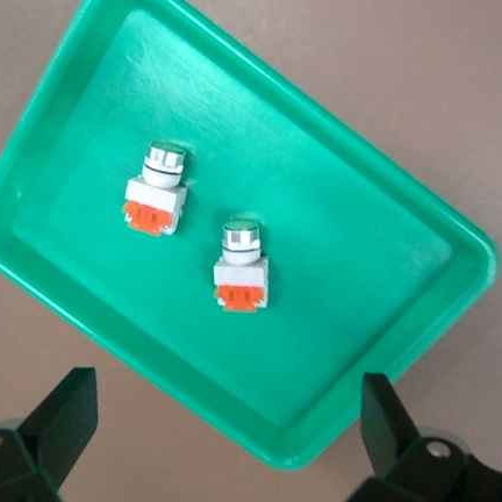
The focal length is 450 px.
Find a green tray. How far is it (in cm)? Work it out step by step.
Pixel: (377, 264)
Edges: (35, 92), (399, 374)
Apparent size = √((399 − 35)² + (374 − 92)²) = 460 px
Physical size ≈ 33.5 cm
Distance from the camera = focal length × physical size / apparent size = 450 × 33.5 / 460 = 32.8 cm
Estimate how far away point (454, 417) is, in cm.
37.0
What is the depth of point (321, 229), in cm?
34.3
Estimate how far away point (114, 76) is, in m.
0.33
